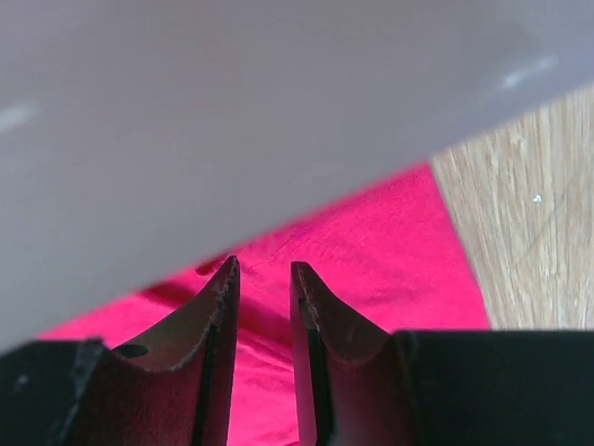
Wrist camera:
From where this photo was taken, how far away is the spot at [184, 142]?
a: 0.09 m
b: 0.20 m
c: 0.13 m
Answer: c
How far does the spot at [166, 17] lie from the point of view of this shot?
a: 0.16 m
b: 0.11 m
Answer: b
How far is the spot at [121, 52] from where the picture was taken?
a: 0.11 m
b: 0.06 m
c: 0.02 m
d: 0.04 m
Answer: a
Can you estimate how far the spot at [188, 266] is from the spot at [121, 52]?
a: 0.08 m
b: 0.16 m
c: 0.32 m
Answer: a
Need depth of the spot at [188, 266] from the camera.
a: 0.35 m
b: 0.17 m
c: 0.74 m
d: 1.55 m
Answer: b
